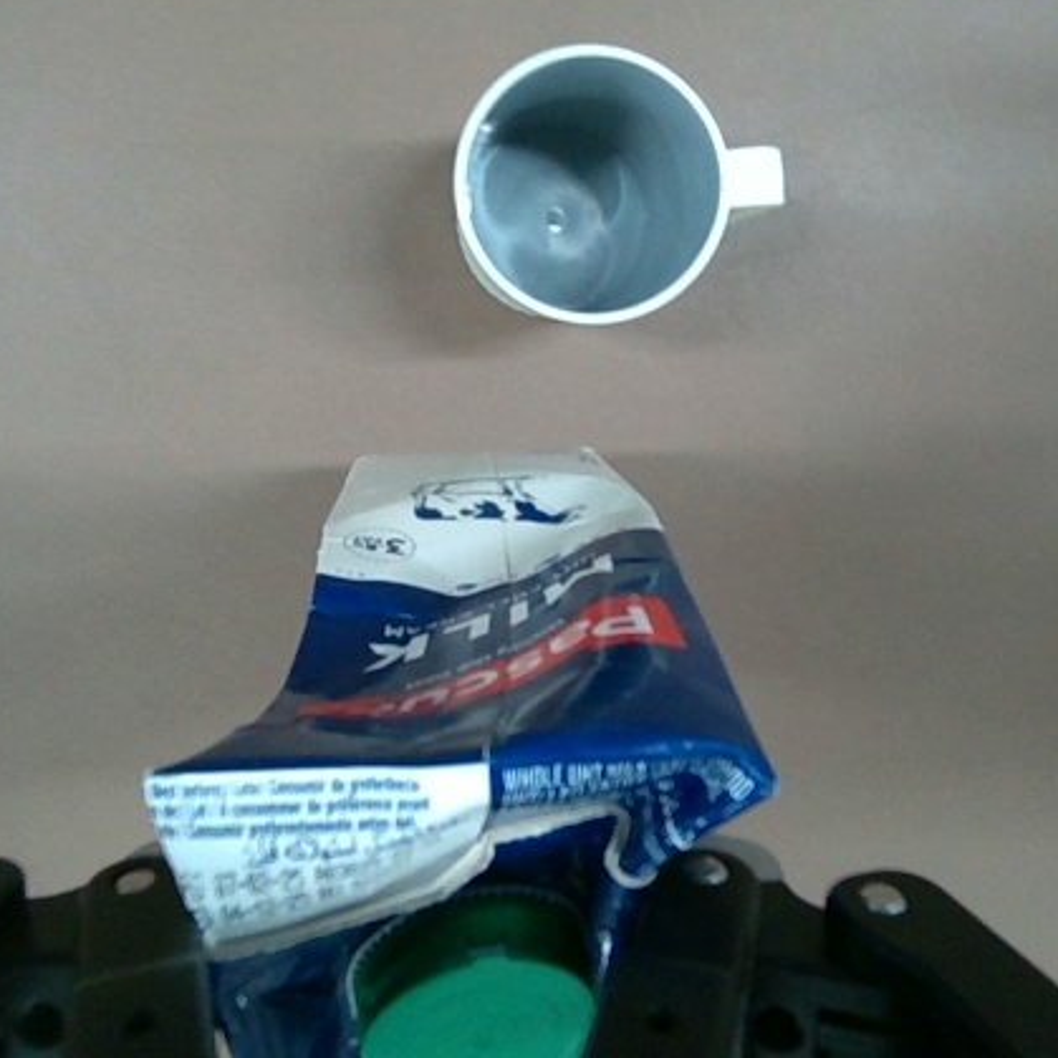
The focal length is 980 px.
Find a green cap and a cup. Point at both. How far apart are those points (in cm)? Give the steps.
Green cap: pixel (478, 975), depth ≈ 10.9 cm
Cup: pixel (602, 185), depth ≈ 37.2 cm
Gap in the image plane ≈ 16.6 cm
Depth gap = 37.2 - 10.9 = 26.3 cm
Straight-line distance = √(gap in the image plane² + depth gap²) = √(16.6² + 26.3²) = 31.1 cm
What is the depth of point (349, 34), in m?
0.36
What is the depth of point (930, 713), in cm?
42.2
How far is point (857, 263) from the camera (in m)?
0.39
